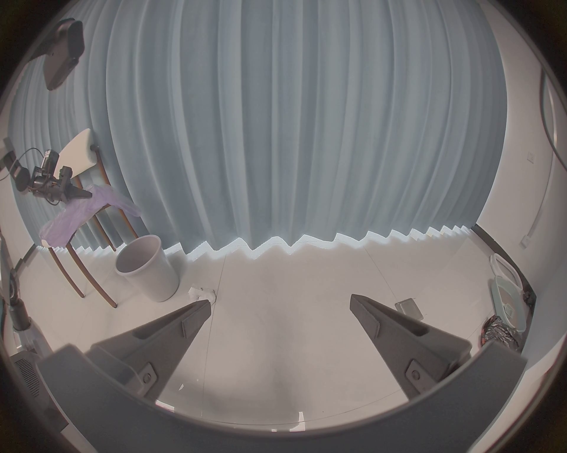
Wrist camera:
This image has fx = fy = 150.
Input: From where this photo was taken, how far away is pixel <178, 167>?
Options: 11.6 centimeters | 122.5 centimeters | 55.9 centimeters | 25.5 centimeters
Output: 55.9 centimeters
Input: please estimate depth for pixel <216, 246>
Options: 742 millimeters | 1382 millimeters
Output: 742 millimeters
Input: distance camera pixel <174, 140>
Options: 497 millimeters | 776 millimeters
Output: 497 millimeters
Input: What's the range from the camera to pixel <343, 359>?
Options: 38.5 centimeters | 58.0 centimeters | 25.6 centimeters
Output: 38.5 centimeters
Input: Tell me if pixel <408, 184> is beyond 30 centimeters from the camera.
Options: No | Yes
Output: Yes
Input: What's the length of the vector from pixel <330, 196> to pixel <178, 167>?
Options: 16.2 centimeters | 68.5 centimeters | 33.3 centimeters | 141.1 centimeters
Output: 68.5 centimeters
